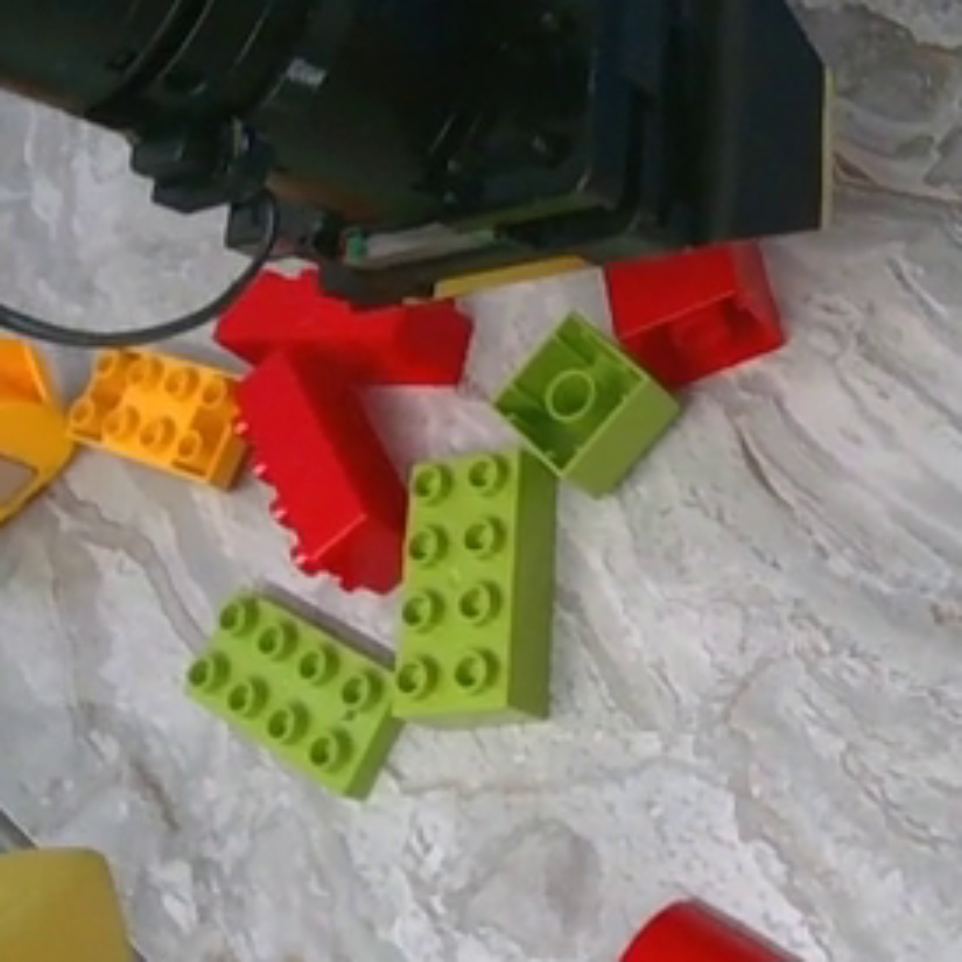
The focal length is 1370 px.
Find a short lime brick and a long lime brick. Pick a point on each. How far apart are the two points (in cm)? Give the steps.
Short lime brick: at (292, 690), depth ≈ 34.6 cm
Long lime brick: at (470, 582), depth ≈ 31.9 cm
Offset across the image ≈ 5.9 cm
Depth offset = 34.6 − 31.9 = 2.7 cm
Straight-line distance = √(offset across the image² + depth offset²) = √(5.9² + 2.7²) = 6.5 cm
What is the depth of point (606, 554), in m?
0.33
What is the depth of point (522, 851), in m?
0.31
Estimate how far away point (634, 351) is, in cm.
32.6
